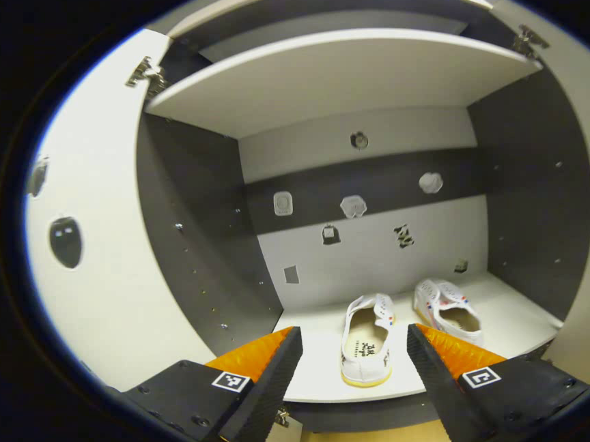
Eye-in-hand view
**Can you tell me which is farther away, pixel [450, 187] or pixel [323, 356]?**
pixel [450, 187]

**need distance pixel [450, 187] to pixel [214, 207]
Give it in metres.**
0.415

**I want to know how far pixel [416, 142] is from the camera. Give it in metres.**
0.332

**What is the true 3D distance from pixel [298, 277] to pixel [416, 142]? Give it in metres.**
0.379

